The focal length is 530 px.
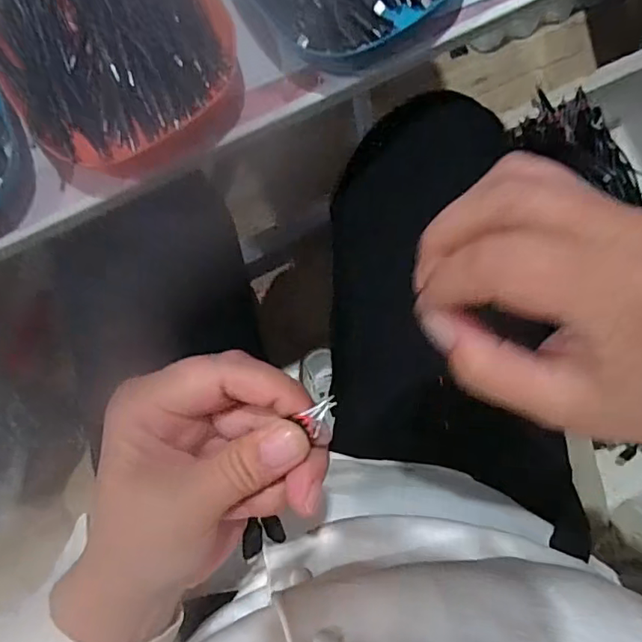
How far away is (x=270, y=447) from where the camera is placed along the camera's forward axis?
0.612 feet

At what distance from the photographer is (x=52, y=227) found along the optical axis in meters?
0.364

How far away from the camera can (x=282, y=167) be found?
89.3cm

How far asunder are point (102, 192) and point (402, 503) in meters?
0.279

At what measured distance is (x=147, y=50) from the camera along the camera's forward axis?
0.362 m

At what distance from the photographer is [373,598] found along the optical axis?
0.211 m

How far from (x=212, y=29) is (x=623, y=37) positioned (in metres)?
0.849

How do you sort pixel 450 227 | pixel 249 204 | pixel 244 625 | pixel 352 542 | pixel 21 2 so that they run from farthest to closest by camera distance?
1. pixel 249 204
2. pixel 21 2
3. pixel 352 542
4. pixel 244 625
5. pixel 450 227

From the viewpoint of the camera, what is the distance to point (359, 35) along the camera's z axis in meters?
0.366

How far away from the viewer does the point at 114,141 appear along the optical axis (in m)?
0.366

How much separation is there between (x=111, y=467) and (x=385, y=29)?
0.316 meters

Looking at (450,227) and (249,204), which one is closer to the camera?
(450,227)

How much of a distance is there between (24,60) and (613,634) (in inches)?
17.43

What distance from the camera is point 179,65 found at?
0.357 m

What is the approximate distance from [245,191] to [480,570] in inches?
29.50

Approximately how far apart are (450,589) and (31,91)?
1.236ft

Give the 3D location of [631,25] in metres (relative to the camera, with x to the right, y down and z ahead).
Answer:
(0.488, -0.448, 0.944)

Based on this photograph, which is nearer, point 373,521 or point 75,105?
point 373,521

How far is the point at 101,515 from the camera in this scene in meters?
0.196

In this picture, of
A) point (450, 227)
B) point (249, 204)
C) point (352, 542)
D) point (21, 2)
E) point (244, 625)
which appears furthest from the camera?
point (249, 204)

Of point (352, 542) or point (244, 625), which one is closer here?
point (244, 625)

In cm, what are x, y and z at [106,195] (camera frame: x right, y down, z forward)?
(-13.8, -7.6, 36.2)

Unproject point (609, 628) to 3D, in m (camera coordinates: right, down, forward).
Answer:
(0.115, 0.123, 0.195)
